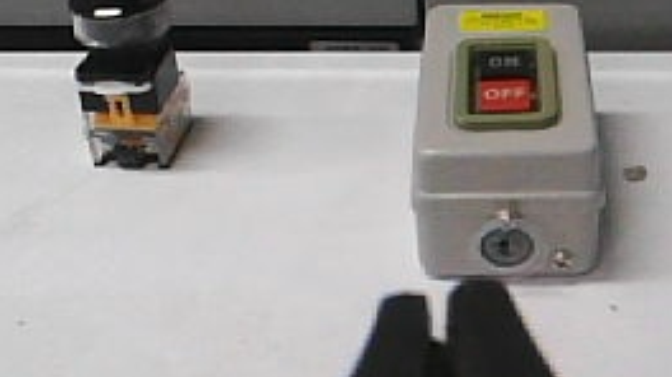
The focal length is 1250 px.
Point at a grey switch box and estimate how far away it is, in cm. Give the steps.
Pixel: (505, 141)
Edge pixels: (416, 141), (596, 141)
Size in the image = 596 - 416 = 180 px
Physical size ≈ 5.5 cm
Distance from the camera = focal length × physical size / size in the image = 1250 × 5.5 / 180 = 38.2 cm
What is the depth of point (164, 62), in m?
0.45
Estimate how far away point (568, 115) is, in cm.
39.1
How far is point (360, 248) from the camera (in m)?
0.42
